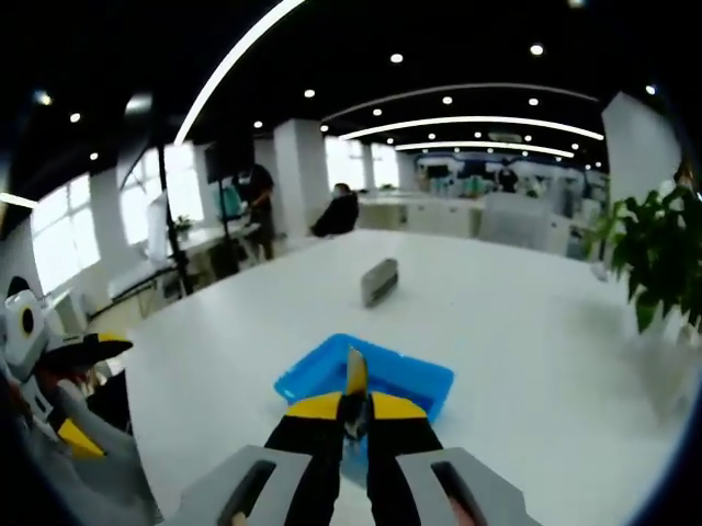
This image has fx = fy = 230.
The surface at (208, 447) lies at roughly 0.2 meters from the camera.
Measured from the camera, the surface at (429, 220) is 2.5 meters away.
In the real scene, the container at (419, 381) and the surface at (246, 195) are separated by 2.5 meters, point to point.
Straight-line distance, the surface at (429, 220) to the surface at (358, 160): 3.6 meters.
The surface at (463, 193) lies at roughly 4.3 meters from the camera.
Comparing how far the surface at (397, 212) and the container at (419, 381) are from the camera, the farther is the surface at (397, 212).
